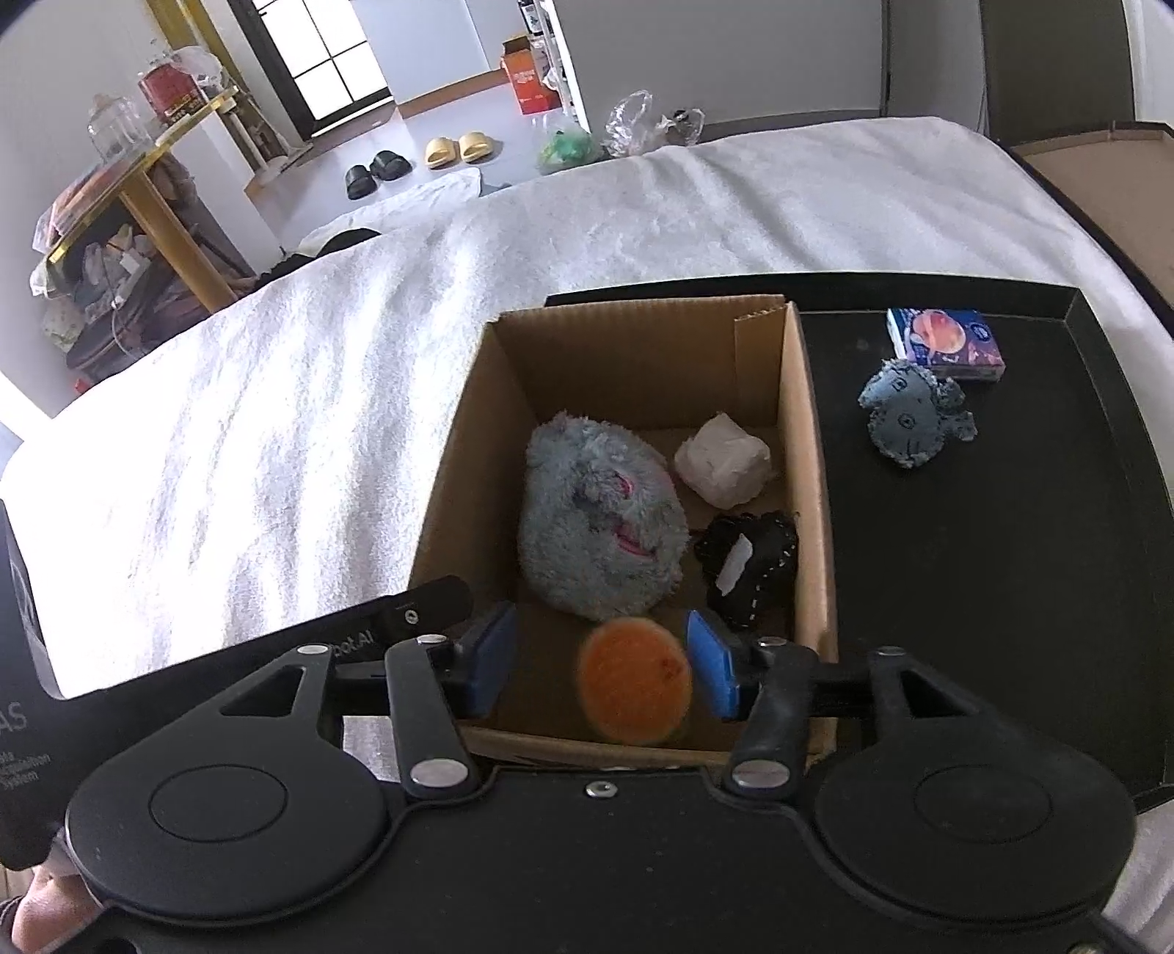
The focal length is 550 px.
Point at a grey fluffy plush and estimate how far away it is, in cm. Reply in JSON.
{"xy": [599, 521], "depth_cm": 22.8}
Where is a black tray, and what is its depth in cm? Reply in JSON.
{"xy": [1027, 515], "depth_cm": 23.4}
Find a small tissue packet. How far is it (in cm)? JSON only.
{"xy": [946, 346], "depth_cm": 27.6}
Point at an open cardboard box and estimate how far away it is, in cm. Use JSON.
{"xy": [644, 331], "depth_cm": 25.2}
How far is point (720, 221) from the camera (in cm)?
41.6
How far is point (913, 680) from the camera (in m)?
0.076
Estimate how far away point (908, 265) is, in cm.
34.8
